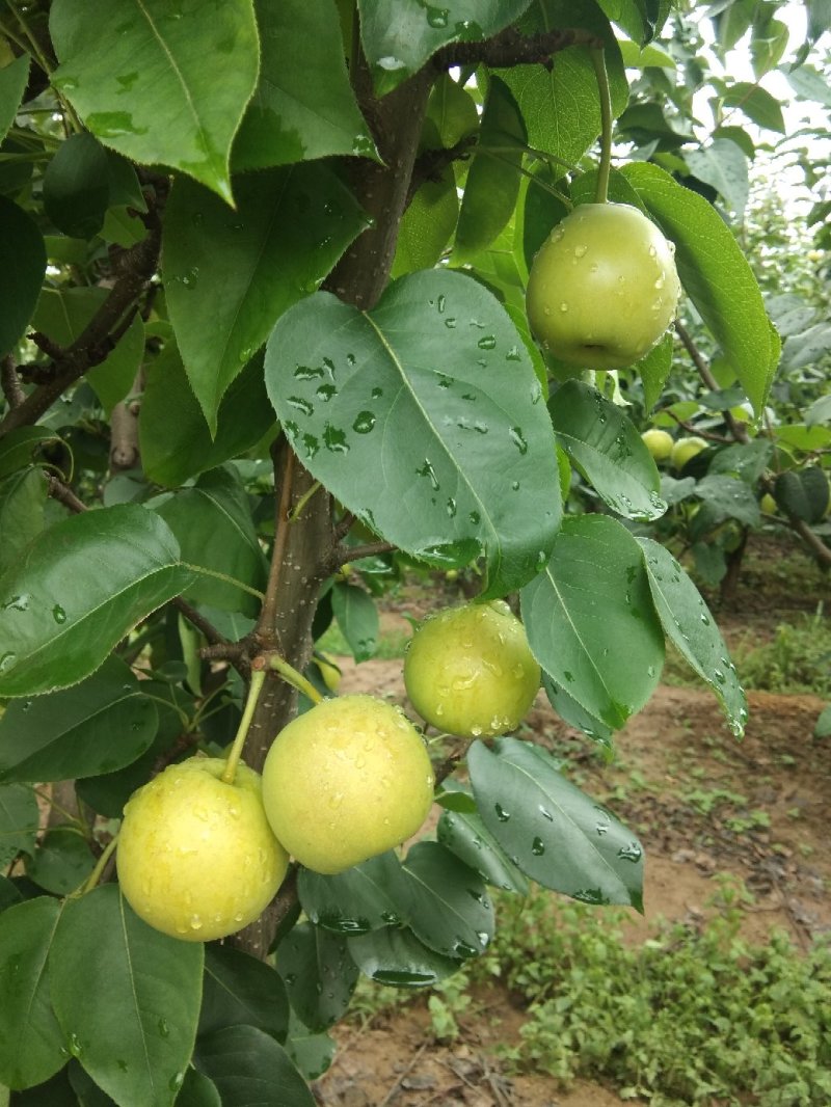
**Between the fruit stem attachment seen at (604, 124) and pixel (248, 294), what's closest to the camera?**
Pixel (248, 294).

**what is distance of the branch seen at (513, 49) to the camera
(Unit: centimetres)**
Around 53.6 centimeters.

**Please tell me whether pixel (634, 314) or the green leaf seen at (424, 421) is farther from the camera.**
Pixel (634, 314).

**What's the depth of the pear with water droplets seen at (198, 851) in this frame in centimetres?**
Around 48.5 centimeters.

**Work out how far the cluster of pear seen at (320, 783) is from the camera's viewpoint. (Unit: centimetres)**
Around 48.4 centimeters.

